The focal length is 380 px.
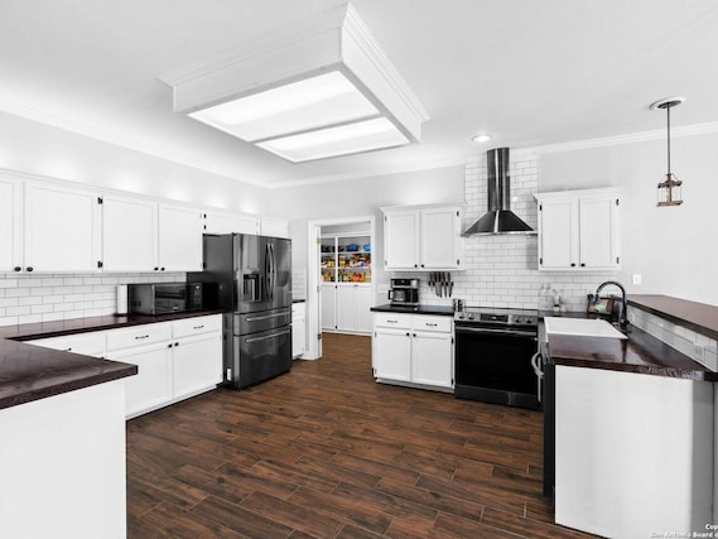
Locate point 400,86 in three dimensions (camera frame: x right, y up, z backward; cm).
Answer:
(30, 134, -278)

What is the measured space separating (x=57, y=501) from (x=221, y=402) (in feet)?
8.29

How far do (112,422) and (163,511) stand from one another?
0.92 metres

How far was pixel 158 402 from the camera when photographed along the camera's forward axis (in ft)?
11.8

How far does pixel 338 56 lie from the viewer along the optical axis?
2.03 meters

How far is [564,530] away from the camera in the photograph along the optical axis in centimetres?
200

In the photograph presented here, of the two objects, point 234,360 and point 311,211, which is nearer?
point 234,360

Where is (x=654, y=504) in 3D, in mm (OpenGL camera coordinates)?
(1446, -1150, -1872)

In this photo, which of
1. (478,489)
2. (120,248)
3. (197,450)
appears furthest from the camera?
(120,248)

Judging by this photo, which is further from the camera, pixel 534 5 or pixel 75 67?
pixel 75 67

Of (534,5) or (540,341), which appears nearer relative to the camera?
(534,5)

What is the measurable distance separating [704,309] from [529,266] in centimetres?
198

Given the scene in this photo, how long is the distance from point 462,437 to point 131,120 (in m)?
4.03

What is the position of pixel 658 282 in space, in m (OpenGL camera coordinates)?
(3.01, -0.13, -3.85)

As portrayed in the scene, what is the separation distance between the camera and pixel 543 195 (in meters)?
4.00

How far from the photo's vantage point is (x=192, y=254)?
4278 mm

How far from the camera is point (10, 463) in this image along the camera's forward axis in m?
1.28

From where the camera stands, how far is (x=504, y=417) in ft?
11.5

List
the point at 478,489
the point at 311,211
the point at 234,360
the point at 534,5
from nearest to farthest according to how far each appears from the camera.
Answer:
1. the point at 534,5
2. the point at 478,489
3. the point at 234,360
4. the point at 311,211

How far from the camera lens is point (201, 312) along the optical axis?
410cm

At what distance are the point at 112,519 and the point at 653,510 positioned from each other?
249cm

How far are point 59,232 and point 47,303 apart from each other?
2.26 ft

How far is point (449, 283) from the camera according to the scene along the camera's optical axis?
4678 millimetres
